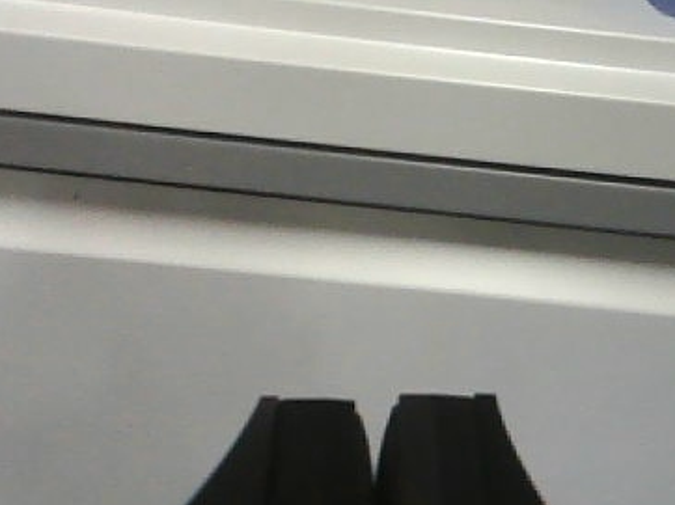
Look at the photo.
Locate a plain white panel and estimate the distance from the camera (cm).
[625, 453], 31.8 cm
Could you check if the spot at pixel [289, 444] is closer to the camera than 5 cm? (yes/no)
no
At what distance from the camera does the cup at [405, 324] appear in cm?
No cup in view, so I can't say.
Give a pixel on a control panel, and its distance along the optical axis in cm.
This photo doesn't show any control panel.
